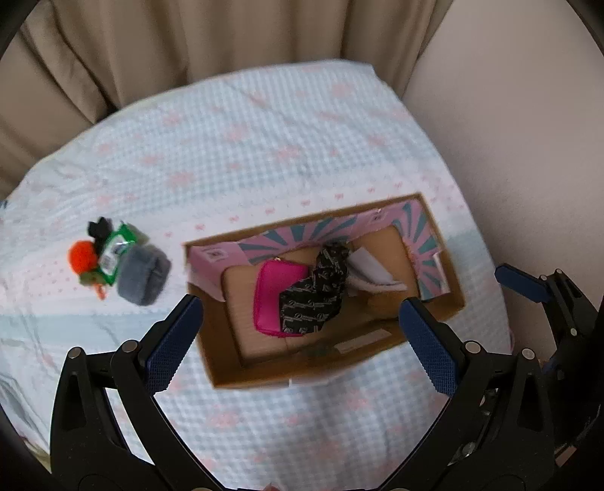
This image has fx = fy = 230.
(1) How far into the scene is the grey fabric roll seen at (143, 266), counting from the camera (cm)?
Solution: Roughly 28.3 cm.
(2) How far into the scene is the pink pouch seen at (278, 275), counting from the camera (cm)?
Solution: Roughly 29.6 cm.
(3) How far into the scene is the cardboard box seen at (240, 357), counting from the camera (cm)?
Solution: Roughly 28.6 cm.
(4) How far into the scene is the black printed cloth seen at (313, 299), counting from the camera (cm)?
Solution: Roughly 26.7 cm.
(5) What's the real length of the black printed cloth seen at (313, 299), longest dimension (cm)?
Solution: Roughly 11.4 cm.
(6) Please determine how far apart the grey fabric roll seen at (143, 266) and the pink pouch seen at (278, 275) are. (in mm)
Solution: Roughly 203 mm.
